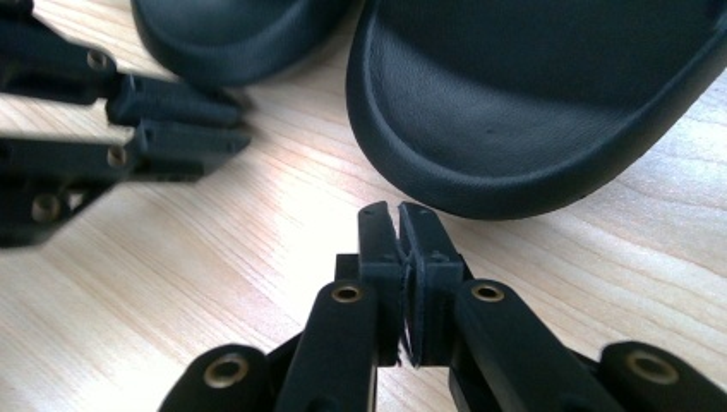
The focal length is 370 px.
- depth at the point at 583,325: 12.2 cm.
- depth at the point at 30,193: 8.9 cm.
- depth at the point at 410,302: 7.6 cm.
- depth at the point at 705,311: 11.4 cm.
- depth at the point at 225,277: 15.5 cm.
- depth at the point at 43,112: 18.7 cm.
